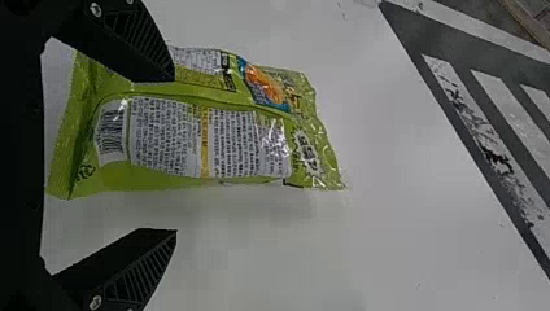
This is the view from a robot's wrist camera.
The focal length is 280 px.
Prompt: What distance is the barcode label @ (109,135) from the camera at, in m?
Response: 0.192 m

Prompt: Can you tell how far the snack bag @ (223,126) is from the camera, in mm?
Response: 237 mm

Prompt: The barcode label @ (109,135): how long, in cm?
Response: 4.3 cm

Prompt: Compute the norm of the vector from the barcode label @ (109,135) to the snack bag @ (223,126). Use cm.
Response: 8.4 cm

